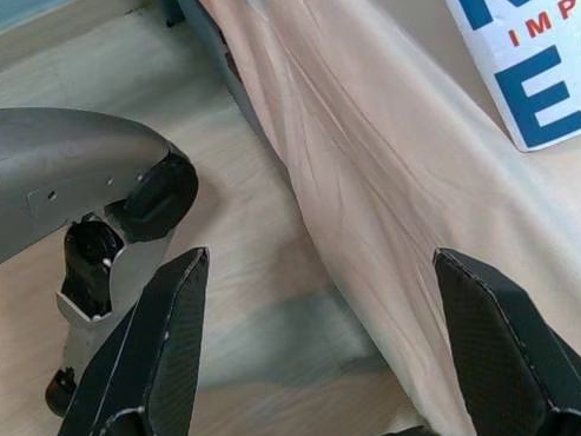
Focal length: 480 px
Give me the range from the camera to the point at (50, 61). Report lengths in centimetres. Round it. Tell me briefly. The point at (50, 61) sits about 85 centimeters away.
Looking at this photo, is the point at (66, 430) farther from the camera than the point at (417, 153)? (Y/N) N
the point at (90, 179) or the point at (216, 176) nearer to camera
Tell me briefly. The point at (90, 179) is nearer the lens.
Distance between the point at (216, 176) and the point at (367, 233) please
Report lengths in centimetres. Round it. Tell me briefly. roughly 45 centimeters
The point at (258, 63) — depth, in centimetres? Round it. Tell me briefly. I'd estimate 37 centimeters.
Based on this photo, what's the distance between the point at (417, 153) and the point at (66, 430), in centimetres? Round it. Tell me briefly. It's about 20 centimeters.
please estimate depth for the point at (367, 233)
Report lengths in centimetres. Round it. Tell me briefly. That's 33 centimeters.
